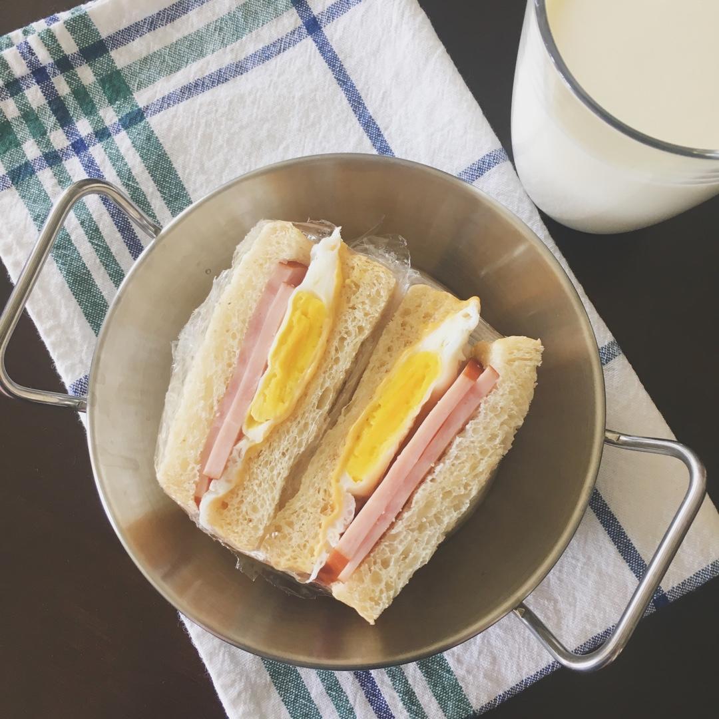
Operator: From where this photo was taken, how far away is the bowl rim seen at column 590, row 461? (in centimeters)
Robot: 33.4 cm
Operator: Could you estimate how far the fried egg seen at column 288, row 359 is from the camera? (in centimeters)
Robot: 33.9 cm
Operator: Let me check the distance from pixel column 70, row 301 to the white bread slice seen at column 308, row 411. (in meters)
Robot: 0.103 m
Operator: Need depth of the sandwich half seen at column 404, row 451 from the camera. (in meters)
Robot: 0.335 m
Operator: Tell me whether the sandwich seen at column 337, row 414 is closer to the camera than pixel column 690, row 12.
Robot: No
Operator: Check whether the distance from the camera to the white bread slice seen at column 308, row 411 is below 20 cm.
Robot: No
